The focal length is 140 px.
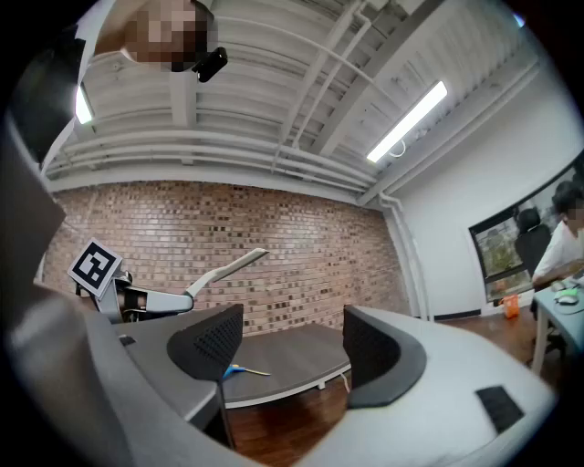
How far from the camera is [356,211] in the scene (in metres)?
3.520

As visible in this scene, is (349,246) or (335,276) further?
(349,246)

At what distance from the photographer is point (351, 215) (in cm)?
336.4

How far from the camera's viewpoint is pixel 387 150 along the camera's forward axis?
1712 millimetres

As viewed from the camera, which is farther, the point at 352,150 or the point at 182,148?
the point at 352,150

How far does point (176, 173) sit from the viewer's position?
59.12 inches

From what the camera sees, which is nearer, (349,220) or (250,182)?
(250,182)

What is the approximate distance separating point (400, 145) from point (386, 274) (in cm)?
310.1

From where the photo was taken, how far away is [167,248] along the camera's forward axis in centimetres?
153.0

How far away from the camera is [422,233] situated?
10.222ft

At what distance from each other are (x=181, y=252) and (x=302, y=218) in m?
2.096

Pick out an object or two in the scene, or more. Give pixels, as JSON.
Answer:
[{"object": "squeegee", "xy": [224, 269]}, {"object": "table", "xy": [283, 358]}]

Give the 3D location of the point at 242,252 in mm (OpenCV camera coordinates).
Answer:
(-755, 239, 1967)

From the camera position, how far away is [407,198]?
3339mm

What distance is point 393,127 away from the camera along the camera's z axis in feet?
4.222

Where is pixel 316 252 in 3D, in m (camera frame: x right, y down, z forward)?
(0.416, 0.296, 2.496)

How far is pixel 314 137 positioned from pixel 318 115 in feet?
1.289

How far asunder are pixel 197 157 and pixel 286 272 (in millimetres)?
2013
